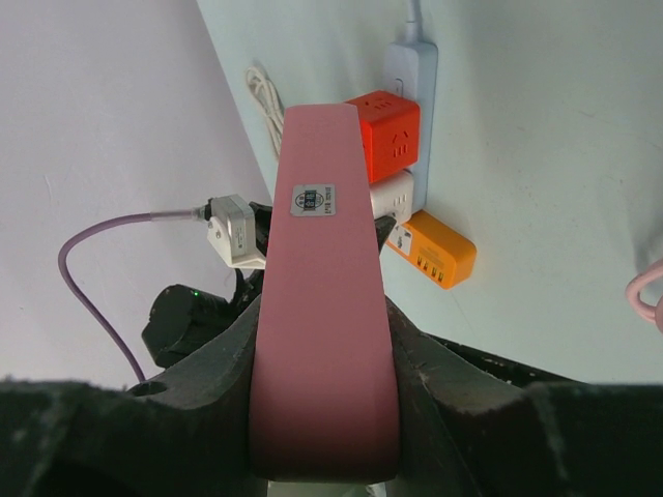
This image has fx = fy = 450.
[request] depth check: the spot at pixel (315, 150) vs the spot at pixel (257, 61), which is farther
[reply] the spot at pixel (257, 61)
[request] What's the range from the camera to the spot at pixel (624, 69)?
[reply] about 28.2 cm
[request] Quick check: how far is the spot at pixel (257, 61) from the spot at pixel (272, 106)?
[reply] about 7.6 cm
[request] Straight-line distance, the spot at pixel (613, 111) to the spot at pixel (315, 150)?
[reply] about 24.3 cm
[request] need distance the spot at pixel (176, 243) to the spot at pixel (56, 36)
[reply] about 39.4 cm
